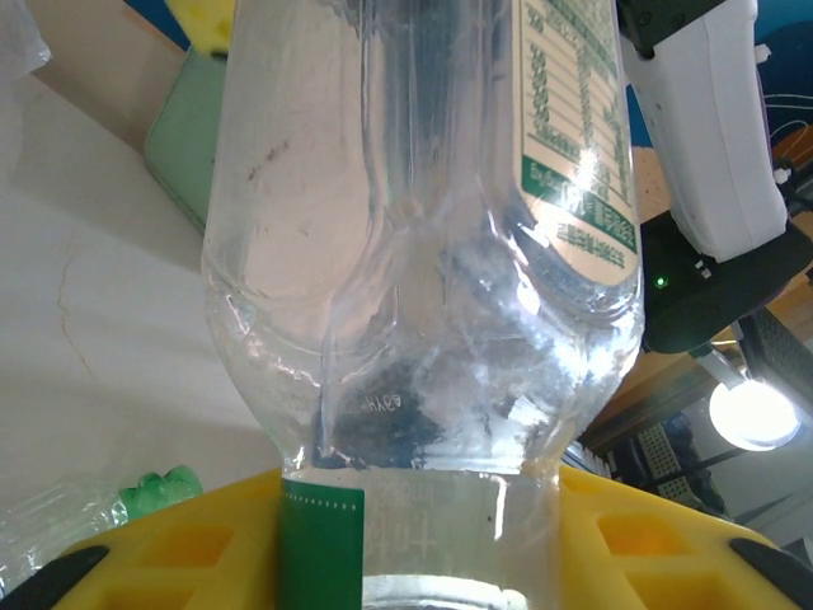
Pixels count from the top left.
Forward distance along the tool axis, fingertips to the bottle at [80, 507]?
16.9 centimetres.

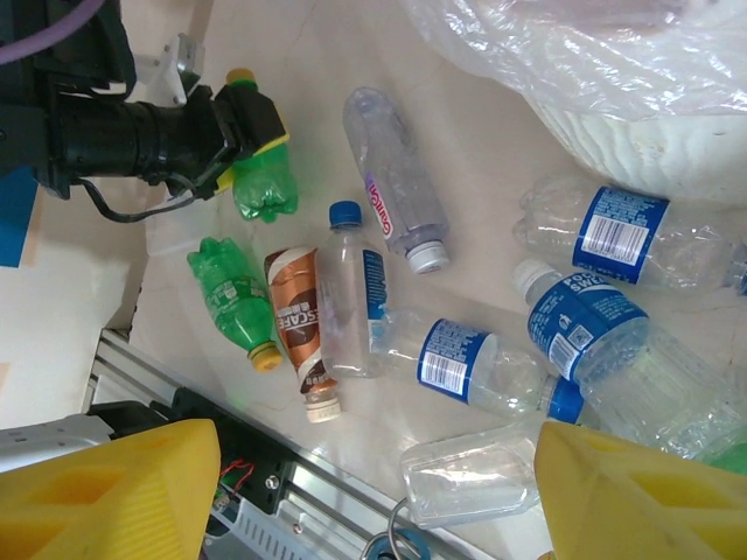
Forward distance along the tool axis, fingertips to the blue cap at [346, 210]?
34.1 centimetres.

